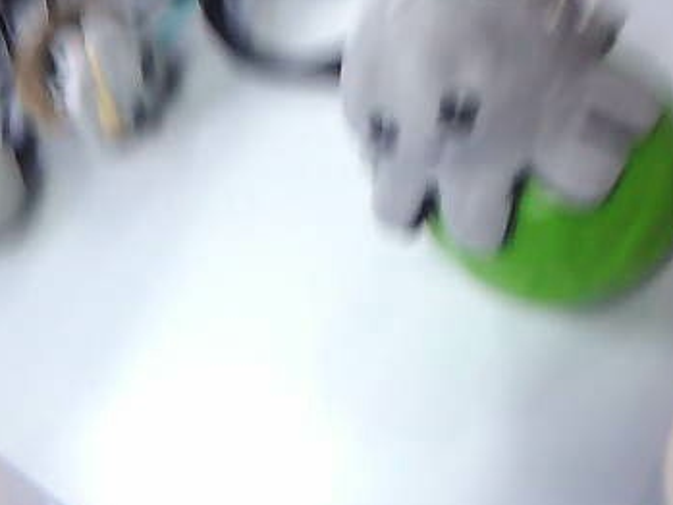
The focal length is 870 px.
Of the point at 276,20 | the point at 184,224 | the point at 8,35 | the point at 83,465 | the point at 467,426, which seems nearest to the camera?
the point at 467,426

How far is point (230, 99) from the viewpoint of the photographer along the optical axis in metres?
0.416

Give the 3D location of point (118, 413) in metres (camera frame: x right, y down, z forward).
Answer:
(-0.090, 0.067, 0.359)

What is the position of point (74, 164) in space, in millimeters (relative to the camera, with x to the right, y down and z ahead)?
(-137, -46, 451)

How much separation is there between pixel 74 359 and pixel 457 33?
25.1 centimetres

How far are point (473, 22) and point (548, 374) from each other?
0.124 meters

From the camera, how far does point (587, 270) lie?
0.811 ft

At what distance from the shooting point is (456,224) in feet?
0.767

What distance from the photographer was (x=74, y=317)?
39.8 cm

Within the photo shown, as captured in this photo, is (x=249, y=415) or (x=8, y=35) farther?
(x=8, y=35)

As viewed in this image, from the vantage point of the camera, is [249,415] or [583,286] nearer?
[583,286]

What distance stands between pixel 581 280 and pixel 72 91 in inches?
10.25

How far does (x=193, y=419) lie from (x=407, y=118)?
17.3 cm

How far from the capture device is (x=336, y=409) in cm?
31.2

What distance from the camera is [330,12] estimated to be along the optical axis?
0.410 metres

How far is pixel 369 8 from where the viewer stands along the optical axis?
221 millimetres

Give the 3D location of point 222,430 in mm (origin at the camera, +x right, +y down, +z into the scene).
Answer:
(-43, 68, 331)

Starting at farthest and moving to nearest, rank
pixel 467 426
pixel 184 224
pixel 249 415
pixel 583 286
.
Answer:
1. pixel 184 224
2. pixel 249 415
3. pixel 467 426
4. pixel 583 286

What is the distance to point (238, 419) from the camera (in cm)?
33.0

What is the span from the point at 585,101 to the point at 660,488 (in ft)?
0.368

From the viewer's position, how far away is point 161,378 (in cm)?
35.6

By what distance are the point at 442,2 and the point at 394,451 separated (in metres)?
0.152

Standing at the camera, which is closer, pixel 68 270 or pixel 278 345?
pixel 278 345
